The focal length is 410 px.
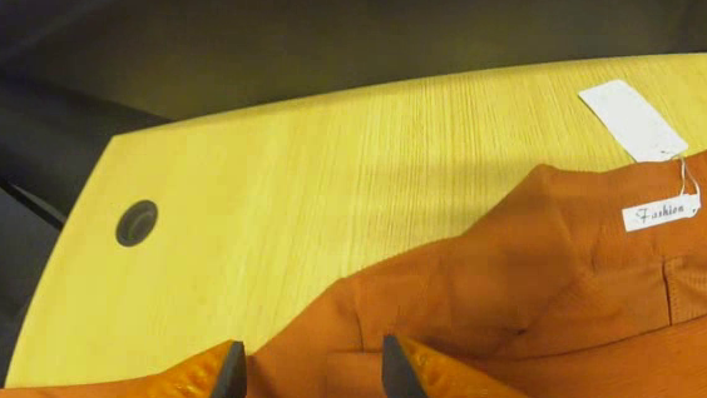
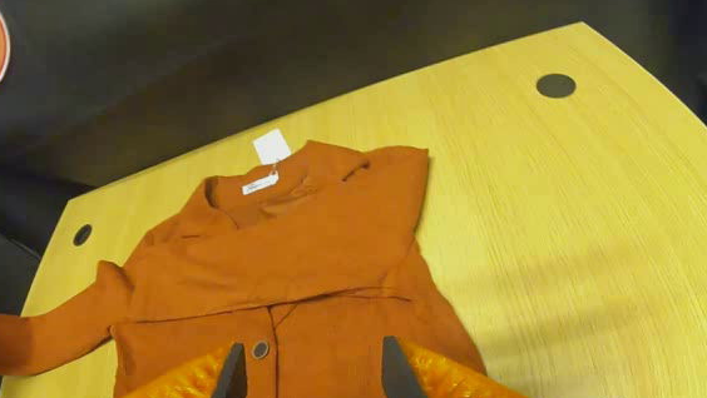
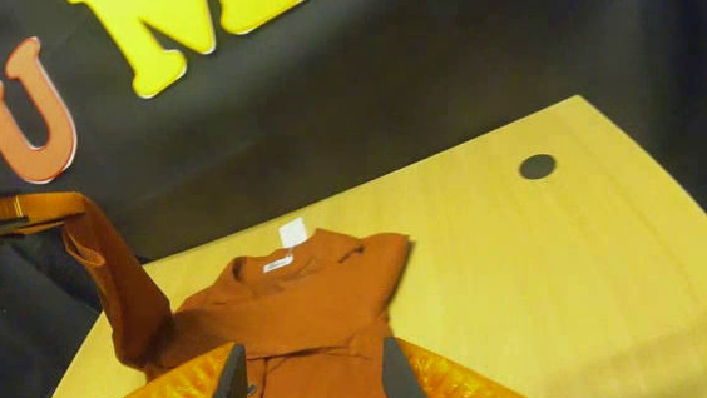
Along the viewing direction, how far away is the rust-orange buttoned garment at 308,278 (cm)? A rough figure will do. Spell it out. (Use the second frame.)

forty centimetres

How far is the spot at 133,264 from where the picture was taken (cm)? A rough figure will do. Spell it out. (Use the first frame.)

thirty-two centimetres

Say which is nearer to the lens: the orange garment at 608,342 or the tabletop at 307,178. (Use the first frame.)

the orange garment

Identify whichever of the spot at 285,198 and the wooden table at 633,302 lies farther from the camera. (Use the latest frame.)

the spot at 285,198

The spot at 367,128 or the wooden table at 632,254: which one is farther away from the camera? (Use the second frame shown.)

the spot at 367,128

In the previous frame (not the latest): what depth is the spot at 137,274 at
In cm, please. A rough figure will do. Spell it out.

fifty-one centimetres

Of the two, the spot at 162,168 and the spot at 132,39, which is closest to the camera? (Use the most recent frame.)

the spot at 132,39

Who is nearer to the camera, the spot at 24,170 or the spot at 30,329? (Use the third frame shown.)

the spot at 24,170

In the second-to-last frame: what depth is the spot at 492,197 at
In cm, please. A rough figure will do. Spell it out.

forty-two centimetres

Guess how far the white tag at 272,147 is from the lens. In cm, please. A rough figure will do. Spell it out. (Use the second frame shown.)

sixty-one centimetres

